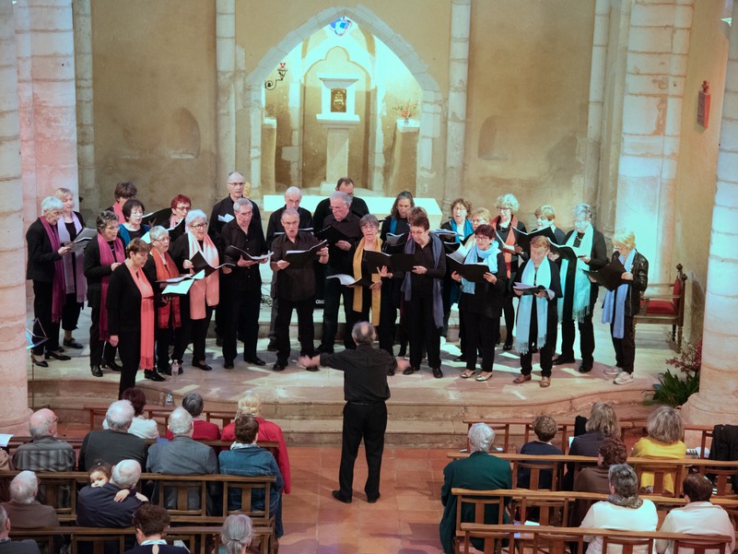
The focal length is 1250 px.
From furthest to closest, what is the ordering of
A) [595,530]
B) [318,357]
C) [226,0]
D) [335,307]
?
[226,0] > [335,307] > [318,357] > [595,530]

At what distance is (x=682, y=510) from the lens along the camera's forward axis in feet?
24.0

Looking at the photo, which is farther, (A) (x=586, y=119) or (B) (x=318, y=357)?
(A) (x=586, y=119)

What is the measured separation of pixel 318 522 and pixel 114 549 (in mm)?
1971

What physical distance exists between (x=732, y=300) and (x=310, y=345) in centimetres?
368

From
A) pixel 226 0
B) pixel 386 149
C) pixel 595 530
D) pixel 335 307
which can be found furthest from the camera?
pixel 386 149

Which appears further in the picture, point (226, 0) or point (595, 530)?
point (226, 0)

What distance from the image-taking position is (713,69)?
12.2 m

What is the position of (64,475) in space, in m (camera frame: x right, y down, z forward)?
(-1.86, 1.21, 7.67)

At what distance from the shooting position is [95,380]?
10.9 m

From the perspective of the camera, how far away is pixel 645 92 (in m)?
13.2

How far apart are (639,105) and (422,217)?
3671mm

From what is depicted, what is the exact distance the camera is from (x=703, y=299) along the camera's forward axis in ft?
39.4

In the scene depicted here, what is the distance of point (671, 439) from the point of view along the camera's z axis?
828cm

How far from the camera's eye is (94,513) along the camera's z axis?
23.8ft

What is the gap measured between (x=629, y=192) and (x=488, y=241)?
10.8 feet

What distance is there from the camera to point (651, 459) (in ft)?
27.0

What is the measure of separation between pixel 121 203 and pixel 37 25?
2.36 metres

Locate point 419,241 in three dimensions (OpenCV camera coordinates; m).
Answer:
(0.44, -0.31, 10.80)

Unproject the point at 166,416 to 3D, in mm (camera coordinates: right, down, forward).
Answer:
(-1469, 1009, 9083)

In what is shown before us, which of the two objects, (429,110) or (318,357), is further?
(429,110)

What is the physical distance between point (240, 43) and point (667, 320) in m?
6.35

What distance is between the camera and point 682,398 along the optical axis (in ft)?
36.2
